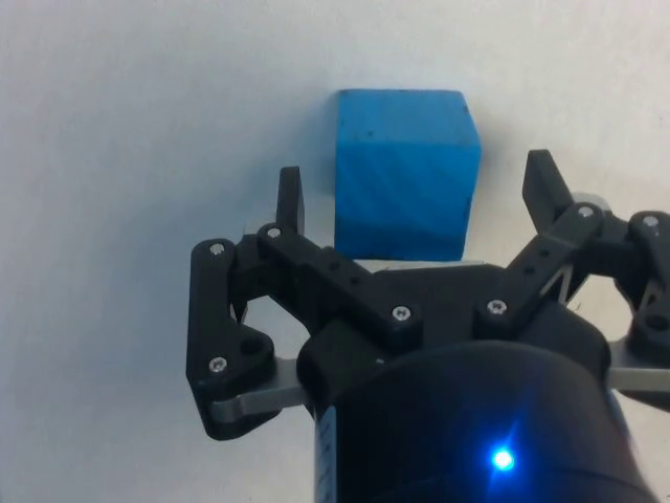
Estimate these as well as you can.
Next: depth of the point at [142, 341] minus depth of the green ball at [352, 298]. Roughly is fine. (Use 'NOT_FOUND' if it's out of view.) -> NOT_FOUND
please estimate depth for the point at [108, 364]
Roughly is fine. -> 349mm
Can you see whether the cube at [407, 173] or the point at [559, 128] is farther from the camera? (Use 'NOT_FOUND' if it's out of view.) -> the point at [559, 128]
